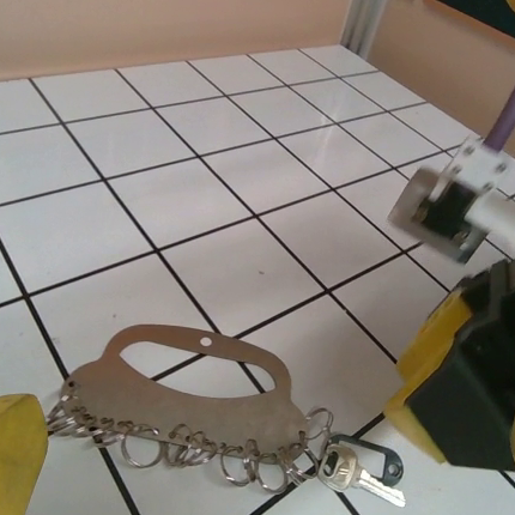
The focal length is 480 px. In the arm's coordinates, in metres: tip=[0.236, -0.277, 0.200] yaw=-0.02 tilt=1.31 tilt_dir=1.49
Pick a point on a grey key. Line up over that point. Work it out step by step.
Grey key: at (341, 472)
Spot straight below the gripper: below the image
Error right in the image: about 0.082 m
Error up in the image: about 0.074 m
Image right, in the arm's axes = (cos(yaw), sin(yaw)) = (cos(-0.02), sin(-0.02)) = (1.000, -0.020)
Image up, in the arm's axes = (-sin(yaw), cos(yaw)) = (0.020, 1.000)
Move = error right * image right + error up * image up = 0.082 * (1.000, -0.020) + 0.074 * (0.020, 1.000) = (0.083, 0.072) m
New position = tip + move = (0.236, -0.277) + (0.083, 0.072) = (0.319, -0.205) m
Distance to move = sqrt(0.083^2 + 0.072^2) = 0.110 m
Lined up to begin with (within 0.02 m)? 0.110 >= 0.02, so no
